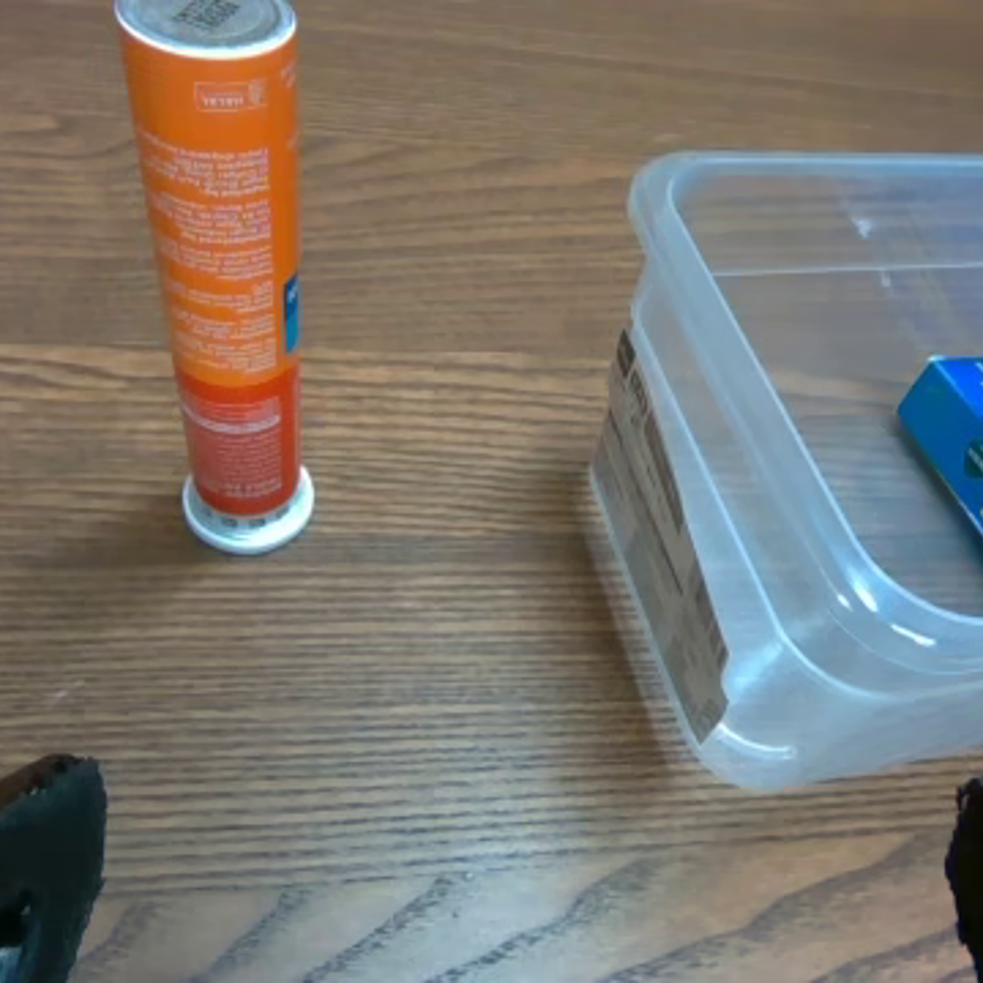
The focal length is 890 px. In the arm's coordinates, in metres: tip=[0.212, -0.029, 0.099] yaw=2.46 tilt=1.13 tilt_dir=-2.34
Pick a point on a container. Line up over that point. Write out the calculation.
Container: at (853, 653)
Going straight down, the gripper lands: below the image
Gap right in the image ≈ 0.068 m
Gap up in the image ≈ 0.043 m
Image right, in the arm's axes = (cos(yaw), sin(yaw)) = (cos(2.46), sin(2.46)) = (-0.777, 0.630)
Image up, in the arm's axes = (-sin(yaw), cos(yaw)) = (-0.630, -0.777)
Move = gap right × image right + gap up × image up = 0.068 × (-0.777, 0.630) + 0.043 × (-0.630, -0.777) = (-0.080, 0.009) m
Target = tip + move = (0.212, -0.029) + (-0.080, 0.009) = (0.132, -0.020) m
Distance to move = √((-0.080)² + 0.009²) = 0.081 m
Lined up before the move (within 0.02 m)? 0.081 ≥ 0.02, so no
